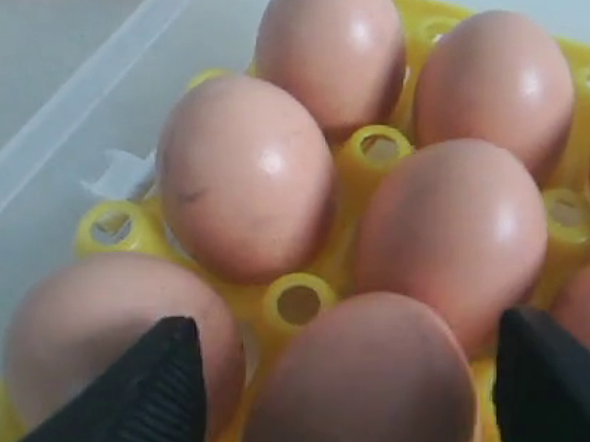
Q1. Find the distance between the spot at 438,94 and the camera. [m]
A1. around 0.174 metres

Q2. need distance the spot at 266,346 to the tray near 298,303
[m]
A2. around 0.011 metres

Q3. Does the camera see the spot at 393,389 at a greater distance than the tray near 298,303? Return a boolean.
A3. false

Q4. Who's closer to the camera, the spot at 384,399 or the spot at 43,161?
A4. the spot at 384,399

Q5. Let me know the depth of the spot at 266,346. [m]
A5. around 0.149 metres

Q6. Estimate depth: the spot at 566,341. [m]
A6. around 0.101 metres

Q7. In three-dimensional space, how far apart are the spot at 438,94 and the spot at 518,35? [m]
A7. around 0.024 metres

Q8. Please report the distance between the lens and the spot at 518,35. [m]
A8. around 0.164 metres

